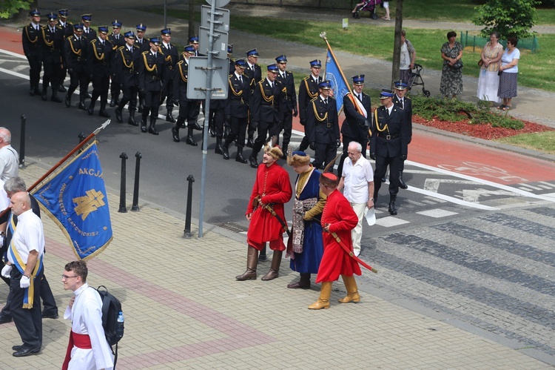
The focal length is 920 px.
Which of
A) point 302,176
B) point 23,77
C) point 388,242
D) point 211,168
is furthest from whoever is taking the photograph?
point 23,77

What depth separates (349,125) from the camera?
17438mm

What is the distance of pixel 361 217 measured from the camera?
14.0 metres

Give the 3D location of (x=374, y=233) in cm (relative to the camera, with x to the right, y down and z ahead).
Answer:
(161, 80, 1529)

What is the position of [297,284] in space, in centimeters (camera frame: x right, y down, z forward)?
(27, 137, 1272)

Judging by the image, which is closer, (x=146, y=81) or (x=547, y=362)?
(x=547, y=362)

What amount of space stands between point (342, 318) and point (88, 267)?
385 cm

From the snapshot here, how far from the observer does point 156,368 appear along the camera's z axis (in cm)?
985

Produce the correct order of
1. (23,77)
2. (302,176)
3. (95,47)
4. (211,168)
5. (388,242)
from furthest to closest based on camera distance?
(23,77), (95,47), (211,168), (388,242), (302,176)

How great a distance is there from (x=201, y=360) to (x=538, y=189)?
10.5 metres

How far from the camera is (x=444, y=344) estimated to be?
10.9 metres

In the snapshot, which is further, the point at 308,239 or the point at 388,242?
the point at 388,242

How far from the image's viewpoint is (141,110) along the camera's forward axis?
74.5 ft

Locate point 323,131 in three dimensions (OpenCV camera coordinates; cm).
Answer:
(85, -100, 1717)

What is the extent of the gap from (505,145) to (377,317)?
11466mm

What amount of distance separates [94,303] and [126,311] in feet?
11.3

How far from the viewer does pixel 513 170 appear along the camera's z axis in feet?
65.6

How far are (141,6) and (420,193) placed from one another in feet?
82.0

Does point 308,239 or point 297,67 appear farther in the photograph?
point 297,67

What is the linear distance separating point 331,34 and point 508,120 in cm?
1361

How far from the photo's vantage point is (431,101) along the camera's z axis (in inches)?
970

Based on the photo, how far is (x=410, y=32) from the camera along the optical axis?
38031mm

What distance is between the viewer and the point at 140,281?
12.6 metres
